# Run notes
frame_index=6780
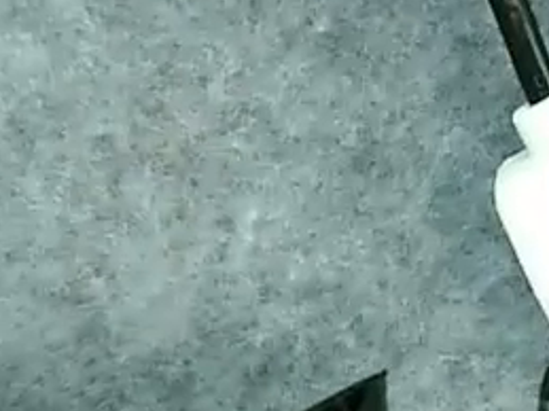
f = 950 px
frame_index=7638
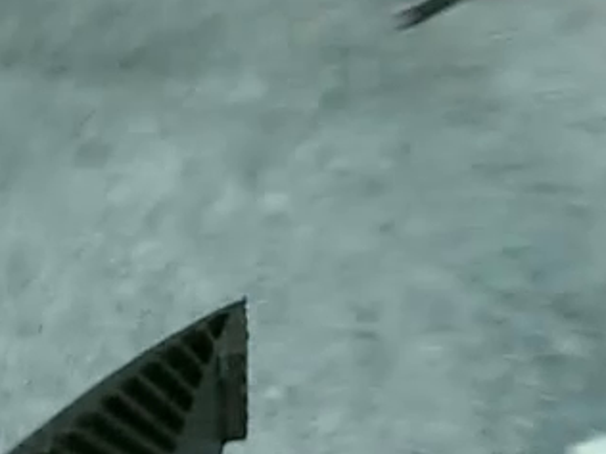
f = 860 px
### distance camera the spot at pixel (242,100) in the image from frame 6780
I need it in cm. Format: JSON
{"answer_cm": 16.0}

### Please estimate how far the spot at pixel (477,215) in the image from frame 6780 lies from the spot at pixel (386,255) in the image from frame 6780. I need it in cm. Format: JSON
{"answer_cm": 1.7}

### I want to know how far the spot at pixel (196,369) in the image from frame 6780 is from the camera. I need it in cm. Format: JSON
{"answer_cm": 17.6}

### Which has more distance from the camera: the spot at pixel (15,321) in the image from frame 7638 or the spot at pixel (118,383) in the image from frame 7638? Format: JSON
{"answer": "spot at pixel (15,321) in the image from frame 7638"}

